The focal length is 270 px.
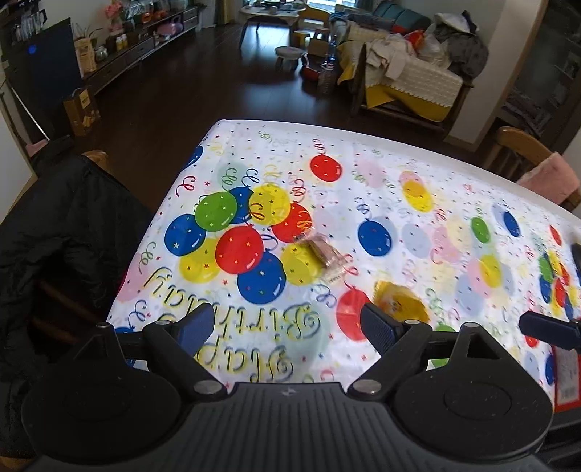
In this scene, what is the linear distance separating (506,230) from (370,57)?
153.2 centimetres

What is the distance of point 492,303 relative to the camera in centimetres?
25.2

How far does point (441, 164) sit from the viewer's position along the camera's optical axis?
0.384 m

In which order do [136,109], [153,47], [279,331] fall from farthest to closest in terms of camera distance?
[153,47] → [136,109] → [279,331]

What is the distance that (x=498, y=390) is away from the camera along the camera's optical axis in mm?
46

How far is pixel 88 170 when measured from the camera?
29.4cm

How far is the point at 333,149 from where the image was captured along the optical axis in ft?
1.175

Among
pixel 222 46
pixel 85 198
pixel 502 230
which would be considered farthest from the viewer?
pixel 222 46

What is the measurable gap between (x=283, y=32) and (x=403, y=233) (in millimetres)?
3937

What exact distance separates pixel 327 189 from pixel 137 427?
30.0cm

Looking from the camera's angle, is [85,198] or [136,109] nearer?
[85,198]

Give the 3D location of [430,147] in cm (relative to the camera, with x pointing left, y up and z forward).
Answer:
(-105.0, 69.4, 171.6)

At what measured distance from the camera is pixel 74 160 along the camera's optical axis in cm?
27.8

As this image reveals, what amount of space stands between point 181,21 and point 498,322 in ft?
13.155

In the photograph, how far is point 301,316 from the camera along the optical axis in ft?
0.742

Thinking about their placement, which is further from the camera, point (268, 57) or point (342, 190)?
point (268, 57)

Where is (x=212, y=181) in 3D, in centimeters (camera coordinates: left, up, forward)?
(8.7, 6.9, 29.9)

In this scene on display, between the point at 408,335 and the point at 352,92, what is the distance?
201.0 centimetres

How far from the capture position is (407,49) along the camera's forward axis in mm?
1461

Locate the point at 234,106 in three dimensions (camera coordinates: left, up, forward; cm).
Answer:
(37.9, 95.6, 172.0)

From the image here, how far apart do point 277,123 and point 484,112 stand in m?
2.143

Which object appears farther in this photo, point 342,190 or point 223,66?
point 223,66

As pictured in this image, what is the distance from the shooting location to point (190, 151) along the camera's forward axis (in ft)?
4.584
